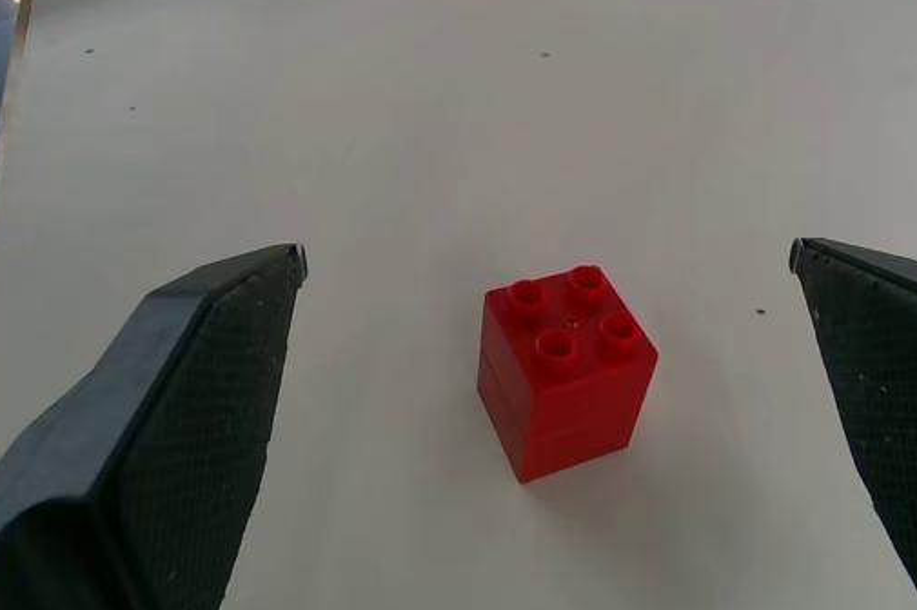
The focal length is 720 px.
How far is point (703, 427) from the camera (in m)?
0.18
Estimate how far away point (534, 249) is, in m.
0.23
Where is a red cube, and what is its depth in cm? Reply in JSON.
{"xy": [569, 358], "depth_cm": 14.6}
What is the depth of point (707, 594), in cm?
14.5
